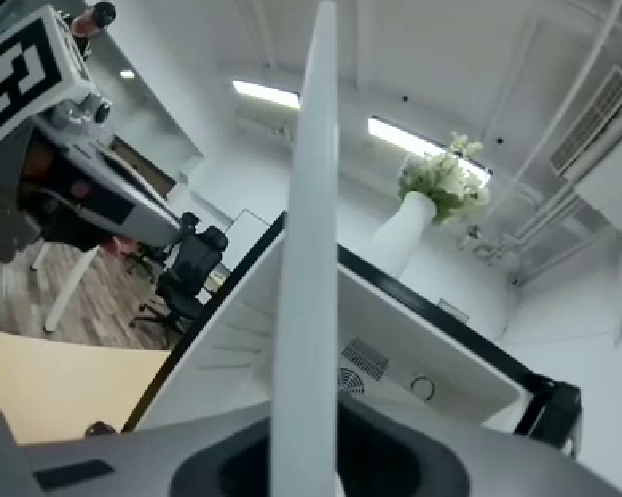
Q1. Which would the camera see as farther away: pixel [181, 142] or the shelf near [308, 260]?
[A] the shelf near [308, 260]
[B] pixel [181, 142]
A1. B

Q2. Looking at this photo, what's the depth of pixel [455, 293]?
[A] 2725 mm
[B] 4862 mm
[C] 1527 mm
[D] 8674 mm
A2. A

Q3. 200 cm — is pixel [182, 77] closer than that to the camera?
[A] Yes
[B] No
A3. B

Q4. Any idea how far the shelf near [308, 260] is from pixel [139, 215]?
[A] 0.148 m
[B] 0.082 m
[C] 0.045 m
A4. A

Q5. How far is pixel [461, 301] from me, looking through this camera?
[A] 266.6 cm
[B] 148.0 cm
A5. A

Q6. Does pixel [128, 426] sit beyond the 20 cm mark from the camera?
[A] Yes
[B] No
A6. A

